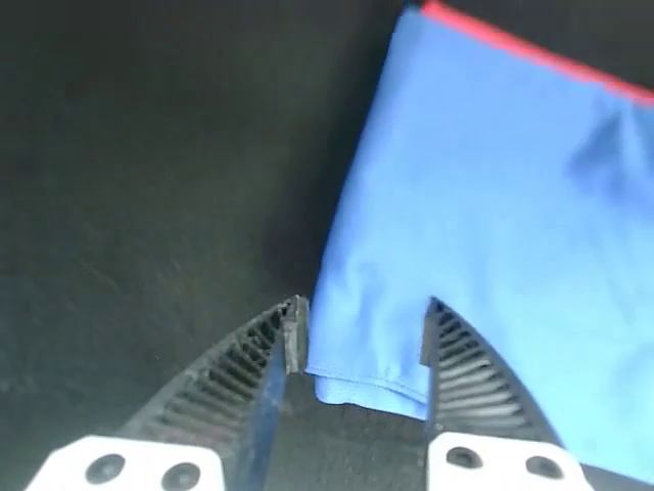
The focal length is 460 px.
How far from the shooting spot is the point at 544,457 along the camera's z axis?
3.04 inches

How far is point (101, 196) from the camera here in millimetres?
215

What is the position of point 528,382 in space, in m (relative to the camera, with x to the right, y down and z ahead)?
(0.083, 0.057, 0.188)

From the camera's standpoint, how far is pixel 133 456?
74 millimetres

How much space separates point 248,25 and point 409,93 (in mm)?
83

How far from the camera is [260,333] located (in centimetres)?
11.3

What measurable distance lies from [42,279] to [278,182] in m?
0.117

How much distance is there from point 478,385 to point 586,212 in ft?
0.438

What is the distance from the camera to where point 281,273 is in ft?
0.722

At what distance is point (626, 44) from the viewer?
223 mm

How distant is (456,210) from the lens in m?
0.191

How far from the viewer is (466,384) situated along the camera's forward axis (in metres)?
0.096

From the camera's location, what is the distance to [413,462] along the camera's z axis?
0.226m

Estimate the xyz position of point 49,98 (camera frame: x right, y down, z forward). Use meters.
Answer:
(-0.124, -0.064, 0.212)

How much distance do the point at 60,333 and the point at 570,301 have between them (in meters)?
0.225

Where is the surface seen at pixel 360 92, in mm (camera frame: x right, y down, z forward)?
(18, -69, 219)

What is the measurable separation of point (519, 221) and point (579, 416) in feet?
0.269
